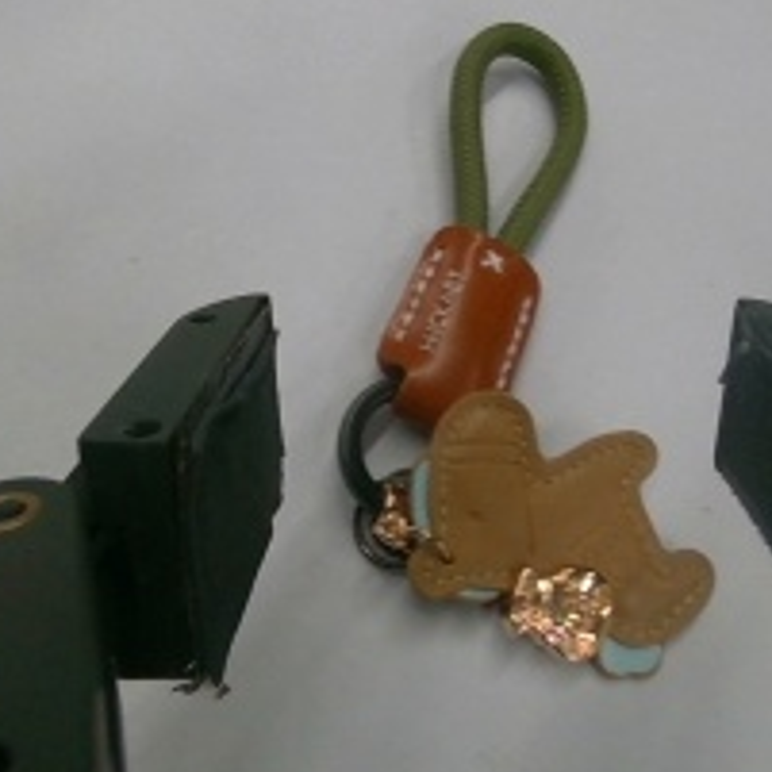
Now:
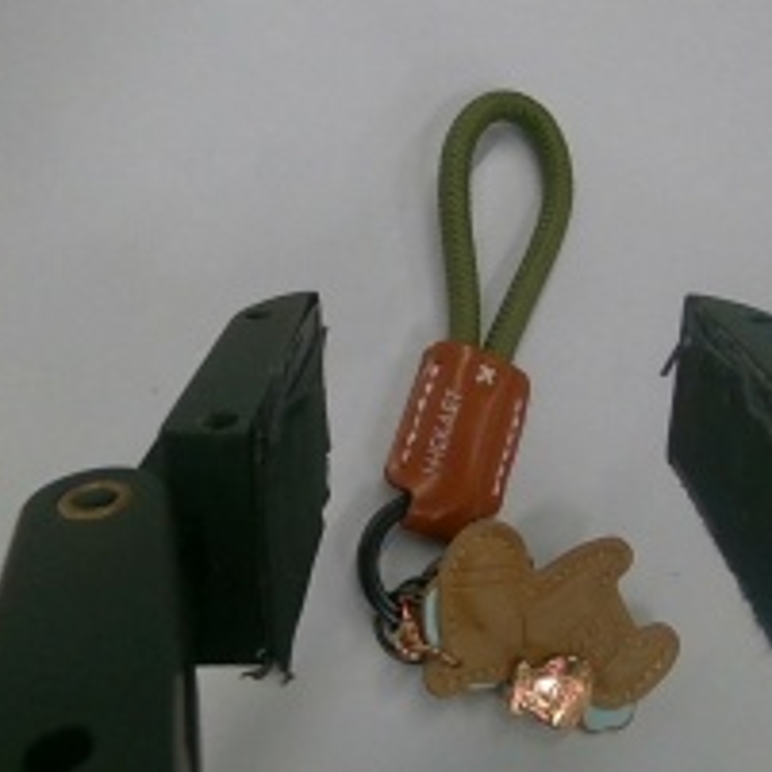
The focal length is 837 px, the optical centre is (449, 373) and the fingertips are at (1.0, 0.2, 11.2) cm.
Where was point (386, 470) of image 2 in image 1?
[378, 351]
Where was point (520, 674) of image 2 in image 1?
[524, 583]
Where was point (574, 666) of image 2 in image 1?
[588, 582]
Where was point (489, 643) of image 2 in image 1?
[488, 537]
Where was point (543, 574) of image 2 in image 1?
[553, 463]
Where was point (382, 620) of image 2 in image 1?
[363, 512]
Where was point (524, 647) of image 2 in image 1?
[529, 549]
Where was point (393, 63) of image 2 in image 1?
[407, 2]
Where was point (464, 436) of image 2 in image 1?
[467, 317]
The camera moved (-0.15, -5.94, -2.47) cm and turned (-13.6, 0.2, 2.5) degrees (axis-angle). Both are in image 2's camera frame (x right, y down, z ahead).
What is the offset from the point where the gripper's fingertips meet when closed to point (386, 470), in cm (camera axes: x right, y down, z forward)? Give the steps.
In image 1: (378, 351)
Lens distortion: small
Without the rotation = (378, 351) rotated by (13.6, -0.2, -2.5) degrees = (367, 150)
Shift in y = 150 - 470 = -320 px
Pixels from centre = 150 - 373 = -223 px
Depth = (focal length * move down - pixels from centre * move ahead) / shift = (837 * (-5.94) - (-223) * (-2.47)) / (-320) = (-4971.78 - 550.81) / (-320) = -5522.59 / (-320) = 17.3 cm
Right of the camera = (x - centre x) * depth / focal length = (386 - 449) * 17.3 / 837 = -1.3 cm
Down from the camera = (y - centre y) * depth / focal length = (470 - 373) * 17.3 / 837 = 2.0 cm
From the fingertips = (right, down, depth) - fingertips = (-1.3, 2.0, 17.3) - (1.0, 0.2, 11.2) = (-2.3, 1.8, 6.1) cm
Would the fingertips close on that exact spot? no
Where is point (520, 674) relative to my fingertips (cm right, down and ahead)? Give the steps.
In image 1: (524, 583)
Lens distortion: small
Without the rotation = (524, 583) rotated by (13.6, -0.2, -2.5) degrees = (523, 377)
Shift in y = 377 - 674 = -297 px
Pixels from centre = 377 - 373 = 4 px
Depth = (focal length * move down - pixels from centre * move ahead) / shift = (837 * (-5.94) - 4 * (-2.47)) / (-297) = (-4971.78 - (-9.88)) / (-297) = -4961.9 / (-297) = 16.7 cm
Right of the camera = (x - centre x) * depth / focal length = (520 - 449) * 16.7 / 837 = 1.4 cm
Down from the camera = (y - centre y) * depth / focal length = (674 - 373) * 16.7 / 837 = 6.0 cm
From the fingertips = (right, down, depth) - fingertips = (1.4, 6.0, 16.7) - (1.0, 0.2, 11.2) = (0.4, 5.8, 5.5) cm
Would the fingertips close on that exact spot? no
